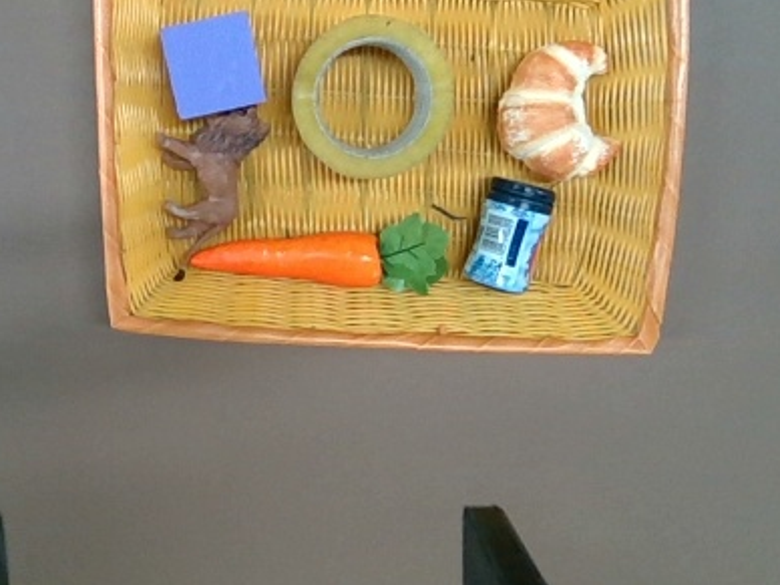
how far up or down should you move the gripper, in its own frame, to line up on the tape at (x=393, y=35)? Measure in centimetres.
15.5 up
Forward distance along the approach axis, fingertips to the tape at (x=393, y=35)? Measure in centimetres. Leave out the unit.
38.7
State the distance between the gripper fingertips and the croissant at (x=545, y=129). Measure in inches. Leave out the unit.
17.4
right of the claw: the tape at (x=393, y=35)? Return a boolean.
true
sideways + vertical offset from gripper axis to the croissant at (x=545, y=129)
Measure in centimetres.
19.3 to the right, 9.1 up
